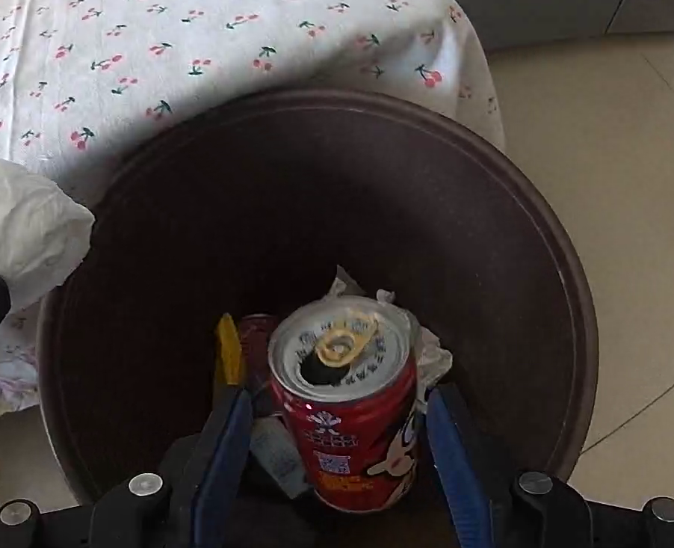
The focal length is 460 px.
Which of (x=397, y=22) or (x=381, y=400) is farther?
(x=397, y=22)

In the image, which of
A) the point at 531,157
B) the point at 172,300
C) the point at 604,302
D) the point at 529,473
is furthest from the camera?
the point at 531,157

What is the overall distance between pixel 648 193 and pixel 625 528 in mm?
658

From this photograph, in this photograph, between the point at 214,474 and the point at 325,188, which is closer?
the point at 214,474

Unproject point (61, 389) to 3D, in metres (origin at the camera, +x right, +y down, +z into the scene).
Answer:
(-0.127, 0.053, 0.181)

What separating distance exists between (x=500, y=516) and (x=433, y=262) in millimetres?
246

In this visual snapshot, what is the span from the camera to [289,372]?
0.160m

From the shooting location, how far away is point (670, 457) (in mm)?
422

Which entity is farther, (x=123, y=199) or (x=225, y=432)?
(x=123, y=199)

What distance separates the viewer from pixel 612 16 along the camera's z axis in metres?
0.581

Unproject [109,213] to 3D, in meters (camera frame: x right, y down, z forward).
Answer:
(-0.116, -0.031, 0.213)

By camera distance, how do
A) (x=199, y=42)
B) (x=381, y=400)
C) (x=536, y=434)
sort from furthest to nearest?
(x=199, y=42) > (x=536, y=434) > (x=381, y=400)

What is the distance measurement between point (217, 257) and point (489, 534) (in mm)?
261

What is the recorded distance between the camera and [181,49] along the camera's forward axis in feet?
0.693

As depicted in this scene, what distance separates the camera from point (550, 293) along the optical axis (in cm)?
21.0

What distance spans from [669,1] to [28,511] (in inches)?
39.83

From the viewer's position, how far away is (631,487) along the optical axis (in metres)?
0.413

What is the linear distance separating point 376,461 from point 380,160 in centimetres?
16.6

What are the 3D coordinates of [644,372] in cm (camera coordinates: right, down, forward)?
(37.5, 11.9, 46.2)

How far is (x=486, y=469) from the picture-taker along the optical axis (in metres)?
0.081

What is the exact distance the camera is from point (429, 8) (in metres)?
0.232

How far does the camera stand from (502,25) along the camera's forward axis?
1.768ft

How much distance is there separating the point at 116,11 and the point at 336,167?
0.582 ft
